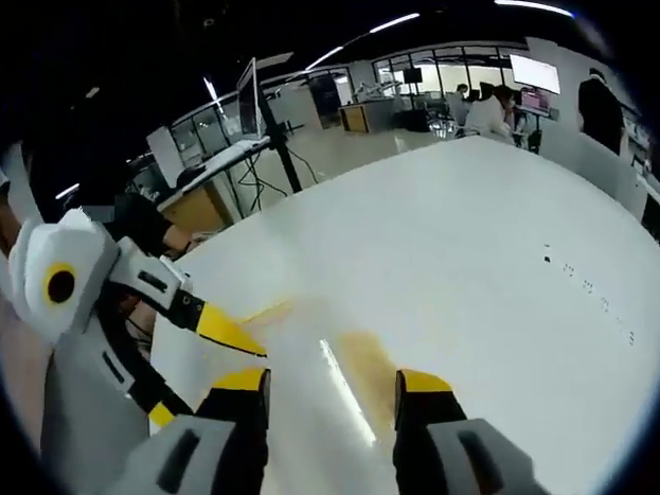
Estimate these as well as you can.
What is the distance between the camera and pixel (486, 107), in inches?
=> Somewhere near 47.2 in.
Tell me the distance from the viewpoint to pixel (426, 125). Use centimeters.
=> I'd estimate 329.1 cm.
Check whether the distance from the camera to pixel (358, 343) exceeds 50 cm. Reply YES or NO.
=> NO
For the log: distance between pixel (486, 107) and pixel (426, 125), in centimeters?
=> 238.0 cm
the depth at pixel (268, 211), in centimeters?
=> 50.1 cm.
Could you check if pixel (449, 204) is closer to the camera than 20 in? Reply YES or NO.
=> YES
